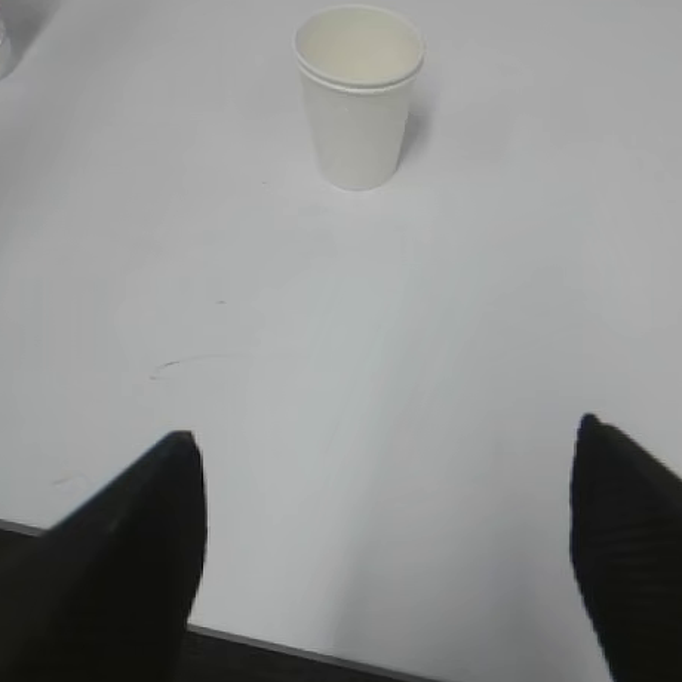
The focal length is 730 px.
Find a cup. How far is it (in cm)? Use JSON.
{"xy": [361, 52], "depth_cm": 44.4}
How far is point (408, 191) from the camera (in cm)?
47.0
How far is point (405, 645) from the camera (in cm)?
31.4
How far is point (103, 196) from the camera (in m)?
0.450
